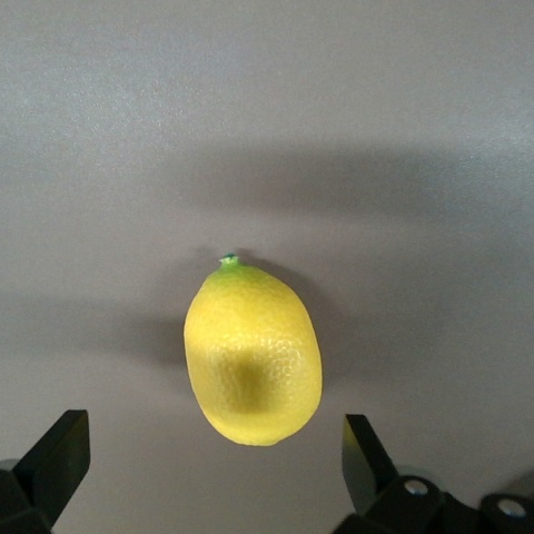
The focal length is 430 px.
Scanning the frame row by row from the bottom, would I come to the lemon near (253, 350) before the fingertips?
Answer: no
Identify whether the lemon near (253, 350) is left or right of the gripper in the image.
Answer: right
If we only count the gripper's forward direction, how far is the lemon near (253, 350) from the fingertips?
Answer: 2.1 cm
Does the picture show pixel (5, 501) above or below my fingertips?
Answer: below
